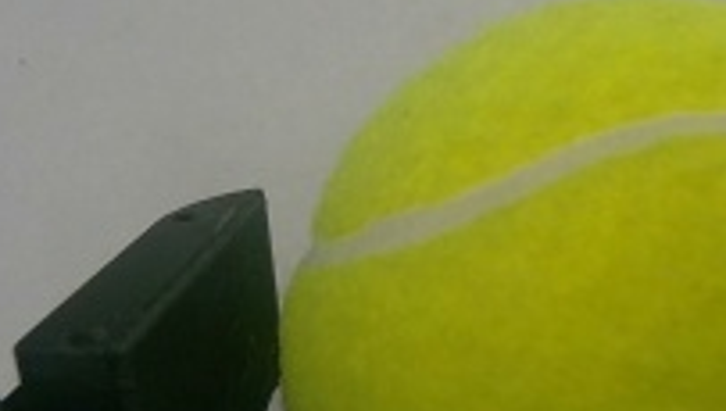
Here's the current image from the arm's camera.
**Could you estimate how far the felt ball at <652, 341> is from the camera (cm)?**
5.4 cm.

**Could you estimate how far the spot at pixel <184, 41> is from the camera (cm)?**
16.4 cm.

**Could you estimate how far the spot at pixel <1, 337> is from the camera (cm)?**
14.9 cm.

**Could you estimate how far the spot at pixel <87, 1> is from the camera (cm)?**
18.0 cm.

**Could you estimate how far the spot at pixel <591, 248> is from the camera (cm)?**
5.6 cm.

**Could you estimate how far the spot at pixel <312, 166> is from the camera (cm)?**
13.9 cm.

